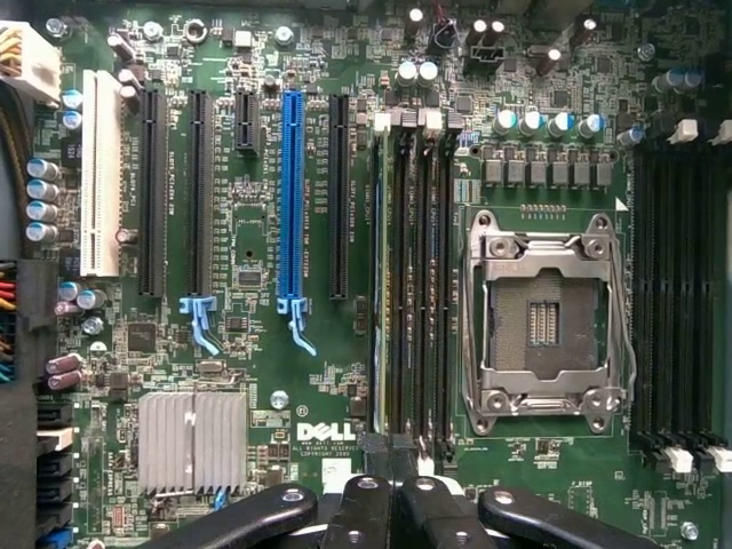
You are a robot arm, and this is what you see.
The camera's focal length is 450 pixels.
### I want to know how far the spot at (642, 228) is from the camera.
8.4 inches.

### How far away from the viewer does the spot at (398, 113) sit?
8.0 inches.

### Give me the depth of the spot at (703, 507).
8.6 inches.

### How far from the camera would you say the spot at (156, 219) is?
7.7 inches.

